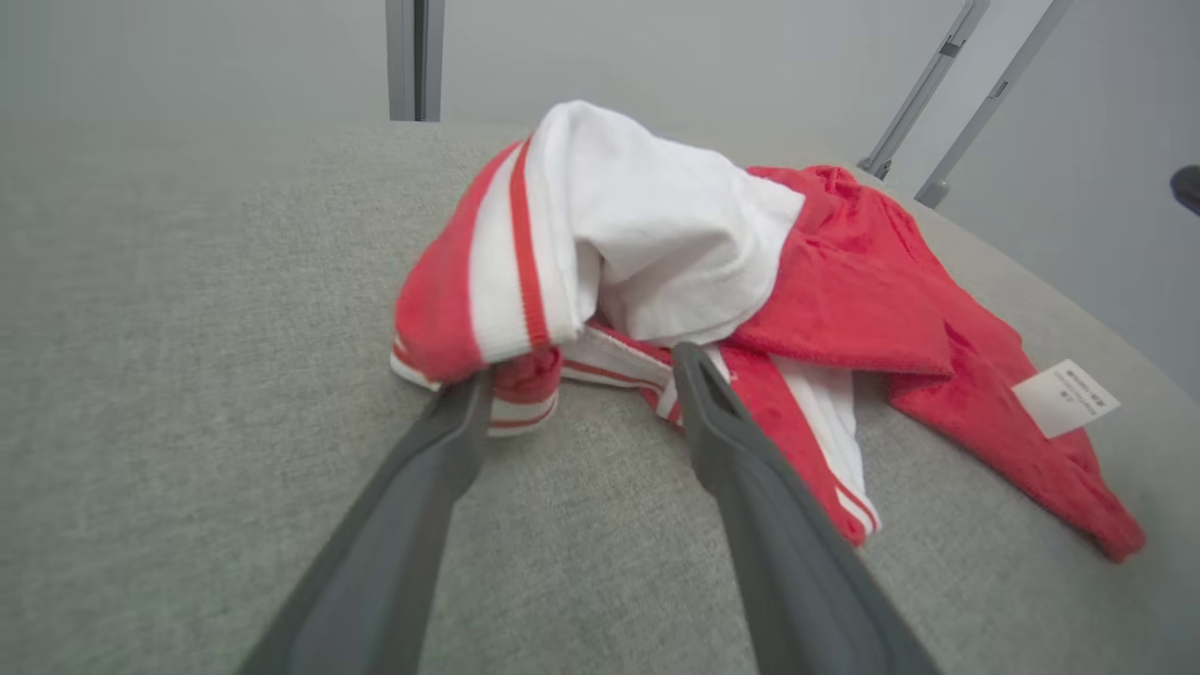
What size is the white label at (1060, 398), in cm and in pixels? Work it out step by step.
Real size: about 3.0 cm
Opposite edges: (1030, 415), (1095, 381)
Size in the image = sqrt((1095 - 1030)^2 + (415 - 381)^2) = 73 px
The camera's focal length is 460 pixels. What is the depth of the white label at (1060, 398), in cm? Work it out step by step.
Depth = focal length * real size / size in the image = 460 * 3.0 / 73 = 18.9 cm
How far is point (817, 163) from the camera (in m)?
0.466
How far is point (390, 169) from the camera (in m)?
0.242
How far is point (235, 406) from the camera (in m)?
0.127
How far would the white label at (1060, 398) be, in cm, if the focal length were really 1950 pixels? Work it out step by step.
Depth = focal length * real size / size in the image = 1950 * 3.0 / 73 = 80.1 cm
